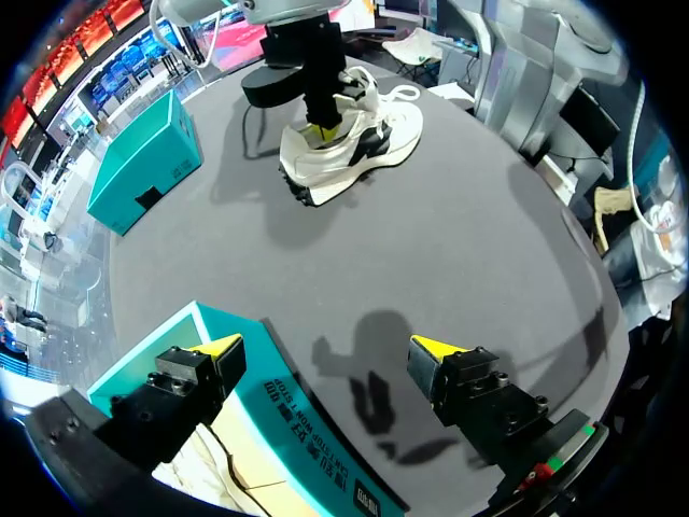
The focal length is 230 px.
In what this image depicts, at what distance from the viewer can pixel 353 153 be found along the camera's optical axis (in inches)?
11.77

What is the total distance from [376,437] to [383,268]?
22.7 centimetres

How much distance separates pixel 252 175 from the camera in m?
0.391

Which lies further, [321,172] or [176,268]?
[176,268]

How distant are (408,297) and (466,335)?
3.83 inches

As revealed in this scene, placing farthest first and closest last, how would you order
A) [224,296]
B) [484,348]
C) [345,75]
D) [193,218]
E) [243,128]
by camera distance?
[243,128]
[193,218]
[224,296]
[484,348]
[345,75]

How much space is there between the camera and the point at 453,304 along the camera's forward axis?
27.0cm

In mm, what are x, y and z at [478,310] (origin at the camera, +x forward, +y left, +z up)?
(262, -192, -72)

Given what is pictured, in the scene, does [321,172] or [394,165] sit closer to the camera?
[321,172]

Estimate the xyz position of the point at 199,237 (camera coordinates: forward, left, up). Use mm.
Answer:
(353, 246, 37)

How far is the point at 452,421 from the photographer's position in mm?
62

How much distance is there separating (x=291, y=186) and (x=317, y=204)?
54mm

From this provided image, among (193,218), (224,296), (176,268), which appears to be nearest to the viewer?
(224,296)

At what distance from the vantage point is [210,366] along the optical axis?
7.3 cm

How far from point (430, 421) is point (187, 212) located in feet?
1.770

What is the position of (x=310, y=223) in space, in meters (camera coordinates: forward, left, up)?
(0.336, 0.040, 0.051)

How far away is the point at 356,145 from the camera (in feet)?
0.958

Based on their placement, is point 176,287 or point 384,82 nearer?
point 176,287

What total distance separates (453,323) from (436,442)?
0.167 metres

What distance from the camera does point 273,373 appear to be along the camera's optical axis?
0.699 feet

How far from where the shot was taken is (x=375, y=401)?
0.779ft

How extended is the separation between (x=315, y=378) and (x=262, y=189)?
31.5 centimetres

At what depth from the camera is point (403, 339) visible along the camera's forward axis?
0.263 metres
